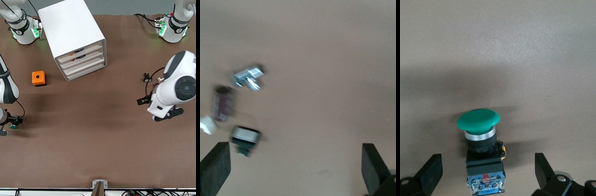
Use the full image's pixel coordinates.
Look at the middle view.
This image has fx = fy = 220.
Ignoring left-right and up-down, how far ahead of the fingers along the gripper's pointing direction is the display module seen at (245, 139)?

approx. 9.9 inches

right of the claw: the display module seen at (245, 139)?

no

